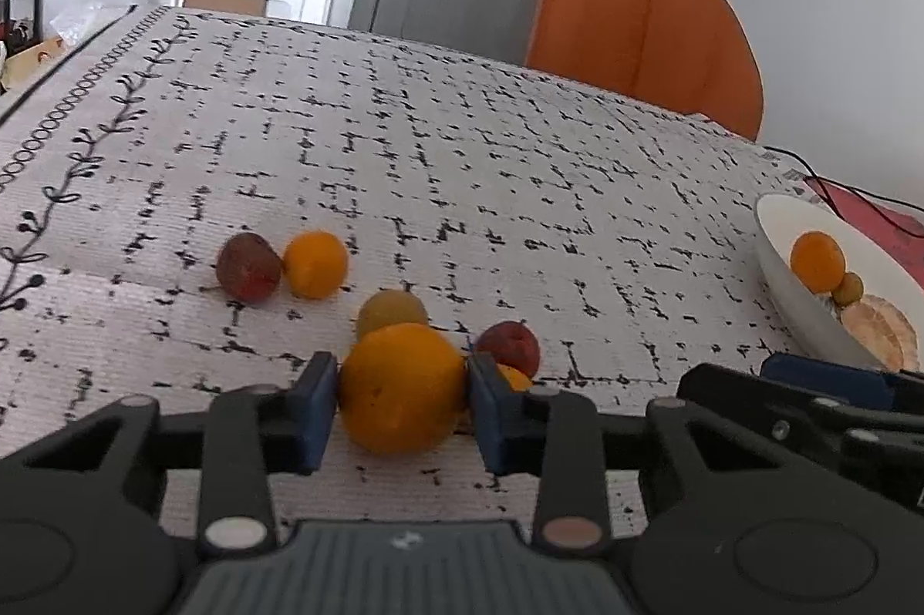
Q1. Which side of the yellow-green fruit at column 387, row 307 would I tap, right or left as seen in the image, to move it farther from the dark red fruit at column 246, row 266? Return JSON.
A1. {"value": "left"}

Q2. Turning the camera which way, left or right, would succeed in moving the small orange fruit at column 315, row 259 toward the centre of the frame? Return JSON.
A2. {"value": "left"}

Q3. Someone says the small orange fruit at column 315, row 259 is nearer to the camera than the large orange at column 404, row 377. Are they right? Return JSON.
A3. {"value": "no"}

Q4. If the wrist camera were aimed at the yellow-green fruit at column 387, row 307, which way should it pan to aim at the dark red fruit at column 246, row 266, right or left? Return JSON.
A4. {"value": "left"}

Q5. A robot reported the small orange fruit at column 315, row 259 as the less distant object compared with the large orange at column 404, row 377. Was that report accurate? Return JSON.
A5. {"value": "no"}

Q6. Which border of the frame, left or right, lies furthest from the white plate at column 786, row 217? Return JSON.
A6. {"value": "left"}

